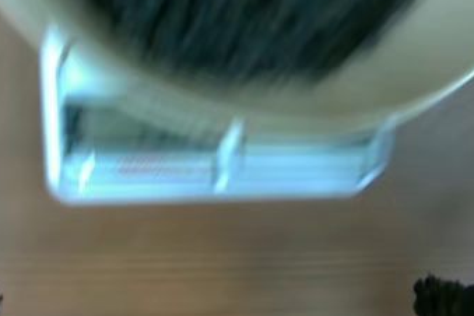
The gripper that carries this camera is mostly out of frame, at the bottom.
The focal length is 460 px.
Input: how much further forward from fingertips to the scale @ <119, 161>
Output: about 9.6 centimeters
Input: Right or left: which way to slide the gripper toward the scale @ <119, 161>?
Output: left
